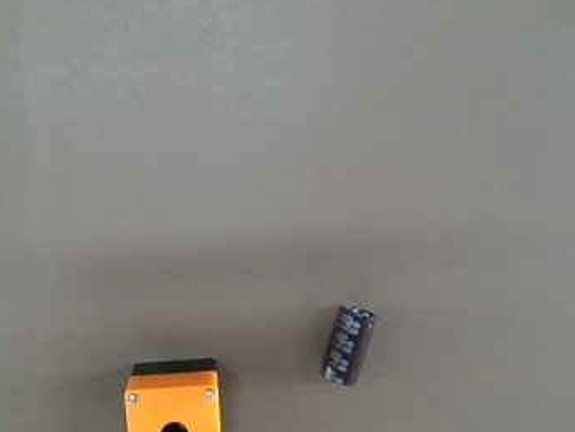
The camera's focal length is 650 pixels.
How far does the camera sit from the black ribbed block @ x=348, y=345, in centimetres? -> 54.1 cm
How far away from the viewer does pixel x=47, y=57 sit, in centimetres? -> 50.1 cm
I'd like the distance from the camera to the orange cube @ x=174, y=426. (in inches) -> 20.0 in
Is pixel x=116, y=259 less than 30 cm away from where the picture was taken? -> No
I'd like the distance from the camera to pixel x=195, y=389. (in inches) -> 19.5 in
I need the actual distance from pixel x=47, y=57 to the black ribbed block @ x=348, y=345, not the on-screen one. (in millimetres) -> 334 mm
